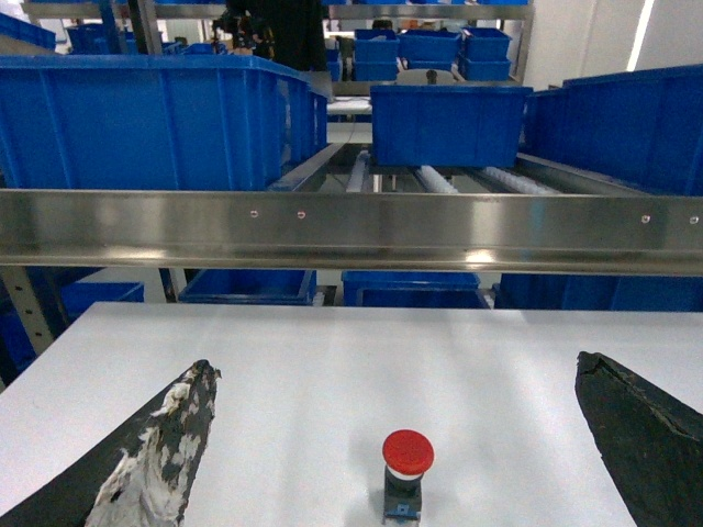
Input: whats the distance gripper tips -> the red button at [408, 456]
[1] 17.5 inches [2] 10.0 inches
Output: 2
